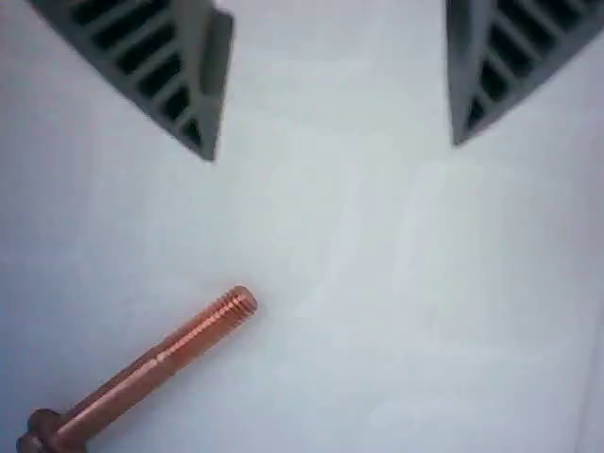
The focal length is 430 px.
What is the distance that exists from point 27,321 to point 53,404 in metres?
0.05

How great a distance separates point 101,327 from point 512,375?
231 millimetres

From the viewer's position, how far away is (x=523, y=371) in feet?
0.76

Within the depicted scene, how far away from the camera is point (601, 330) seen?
0.23 metres

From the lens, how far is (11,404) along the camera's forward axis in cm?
23.9

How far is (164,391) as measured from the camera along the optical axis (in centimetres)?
23.8

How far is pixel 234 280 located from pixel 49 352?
0.11 meters

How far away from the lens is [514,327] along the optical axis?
0.772 feet

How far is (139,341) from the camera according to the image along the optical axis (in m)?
0.24

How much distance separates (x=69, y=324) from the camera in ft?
0.81

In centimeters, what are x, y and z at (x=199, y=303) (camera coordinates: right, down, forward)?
(-5.9, 4.4, 24.6)

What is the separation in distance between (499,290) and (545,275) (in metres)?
0.03

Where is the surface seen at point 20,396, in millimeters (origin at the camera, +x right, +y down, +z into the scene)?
(-159, 96, 240)

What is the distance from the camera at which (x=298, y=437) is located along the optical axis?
229 mm
